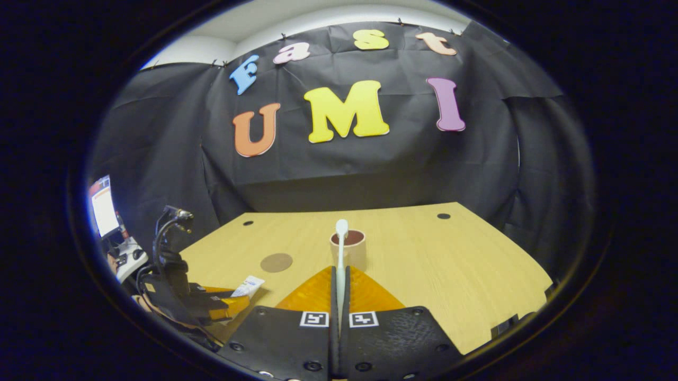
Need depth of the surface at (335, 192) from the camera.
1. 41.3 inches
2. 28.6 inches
2.
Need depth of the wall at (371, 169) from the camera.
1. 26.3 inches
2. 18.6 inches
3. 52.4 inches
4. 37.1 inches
1.
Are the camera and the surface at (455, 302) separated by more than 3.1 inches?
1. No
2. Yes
2.
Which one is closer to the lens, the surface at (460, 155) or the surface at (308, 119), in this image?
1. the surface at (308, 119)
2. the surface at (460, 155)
2.
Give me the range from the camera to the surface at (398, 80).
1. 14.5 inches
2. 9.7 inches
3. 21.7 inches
3.
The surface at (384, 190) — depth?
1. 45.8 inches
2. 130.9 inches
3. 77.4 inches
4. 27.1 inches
4.
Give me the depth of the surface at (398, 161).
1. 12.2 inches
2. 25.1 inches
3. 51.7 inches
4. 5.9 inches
2.
